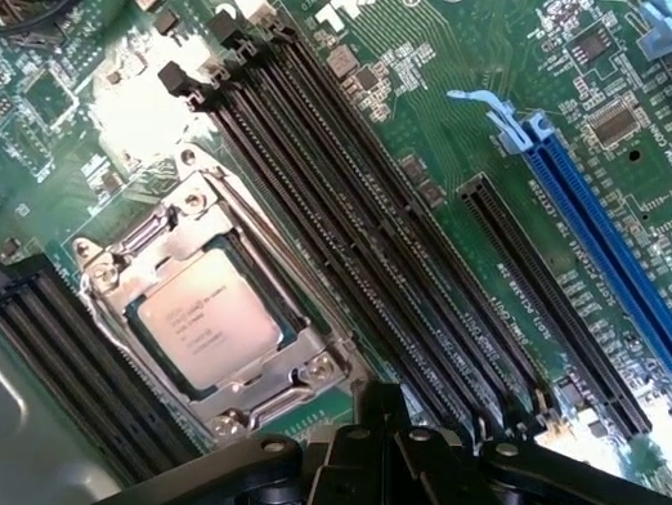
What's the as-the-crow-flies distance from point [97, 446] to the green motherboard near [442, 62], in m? Roughly 0.196 meters in a straight line.
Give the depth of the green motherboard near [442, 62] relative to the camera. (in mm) The green motherboard near [442, 62] sits about 143 millimeters away.
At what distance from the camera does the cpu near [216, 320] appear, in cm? Roughly 17.1 centimeters.
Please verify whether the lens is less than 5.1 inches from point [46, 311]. No.
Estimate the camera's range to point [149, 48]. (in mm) 160 millimeters.
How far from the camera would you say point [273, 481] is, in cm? Roughly 9.9 centimeters.
